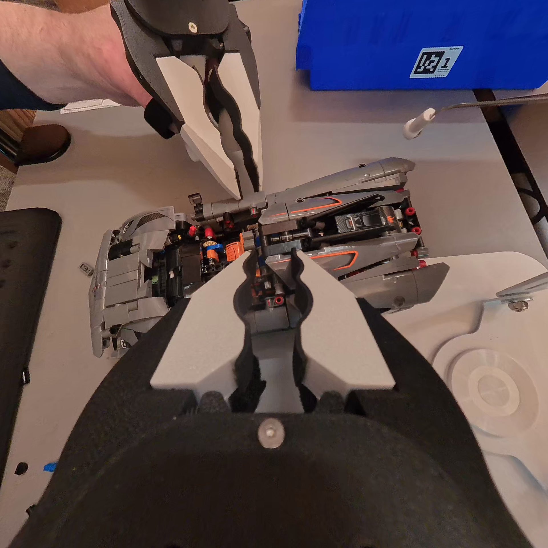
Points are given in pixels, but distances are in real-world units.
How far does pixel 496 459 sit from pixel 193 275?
0.269 metres

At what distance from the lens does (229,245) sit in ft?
0.723

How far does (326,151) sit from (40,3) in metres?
1.092

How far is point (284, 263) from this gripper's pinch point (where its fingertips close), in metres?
0.012

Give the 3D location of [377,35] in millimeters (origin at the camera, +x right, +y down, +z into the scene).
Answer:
(105, -242, 233)

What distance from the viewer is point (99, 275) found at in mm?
195

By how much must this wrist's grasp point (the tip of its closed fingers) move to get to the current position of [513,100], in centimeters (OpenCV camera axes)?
(27.1, -18.2, 10.8)

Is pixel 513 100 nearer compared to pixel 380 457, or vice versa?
pixel 380 457

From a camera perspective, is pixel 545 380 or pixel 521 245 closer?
pixel 545 380

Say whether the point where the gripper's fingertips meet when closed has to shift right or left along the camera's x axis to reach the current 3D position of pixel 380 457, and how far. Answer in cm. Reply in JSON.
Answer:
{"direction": "right", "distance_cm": 2.1}

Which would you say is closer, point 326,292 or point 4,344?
point 326,292

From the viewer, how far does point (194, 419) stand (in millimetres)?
51

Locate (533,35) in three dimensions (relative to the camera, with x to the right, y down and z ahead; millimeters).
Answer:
(249, -228, 221)

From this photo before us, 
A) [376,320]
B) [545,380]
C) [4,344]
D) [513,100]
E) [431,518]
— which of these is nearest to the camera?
[431,518]

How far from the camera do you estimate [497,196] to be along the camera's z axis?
0.235m

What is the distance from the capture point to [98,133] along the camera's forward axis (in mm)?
309

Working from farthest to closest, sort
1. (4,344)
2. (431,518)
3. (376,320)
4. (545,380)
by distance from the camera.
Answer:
(4,344), (545,380), (376,320), (431,518)

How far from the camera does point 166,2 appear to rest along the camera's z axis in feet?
0.490

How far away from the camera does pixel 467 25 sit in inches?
8.60

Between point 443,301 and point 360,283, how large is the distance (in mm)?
105

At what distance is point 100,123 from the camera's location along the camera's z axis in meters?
0.314

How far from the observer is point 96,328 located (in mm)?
191

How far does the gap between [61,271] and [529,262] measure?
0.469 metres

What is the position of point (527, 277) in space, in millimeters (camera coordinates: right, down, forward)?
(227, 3, 206)

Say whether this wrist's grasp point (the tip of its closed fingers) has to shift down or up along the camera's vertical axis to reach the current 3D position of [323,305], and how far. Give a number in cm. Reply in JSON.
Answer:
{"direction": "down", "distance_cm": 2.7}

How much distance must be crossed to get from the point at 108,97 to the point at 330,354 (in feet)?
1.013

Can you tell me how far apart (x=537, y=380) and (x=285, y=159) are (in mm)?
306
